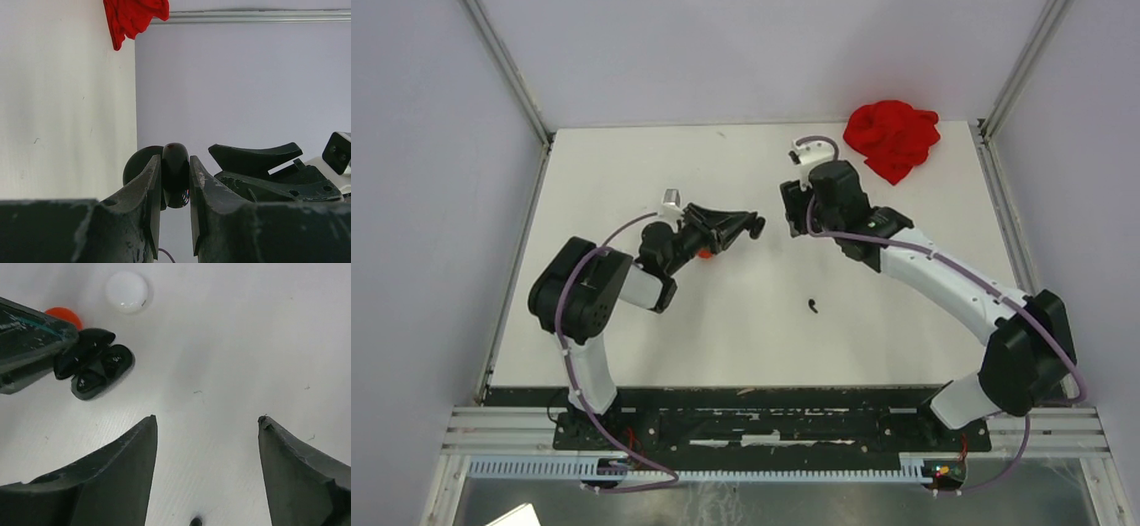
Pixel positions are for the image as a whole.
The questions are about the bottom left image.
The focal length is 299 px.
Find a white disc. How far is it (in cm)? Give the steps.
Pixel: (126, 291)
Edge pixels: (106, 282), (145, 301)
Apparent size = sqrt((145 - 106)**2 + (301 - 282)**2) = 43 px
Physical size ~ 4.9 cm
Distance from the camera = focal length * physical size / apparent size = 299 * 4.9 / 43 = 34.1 cm
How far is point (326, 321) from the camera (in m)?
0.35
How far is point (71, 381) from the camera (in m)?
0.20
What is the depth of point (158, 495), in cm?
32.5
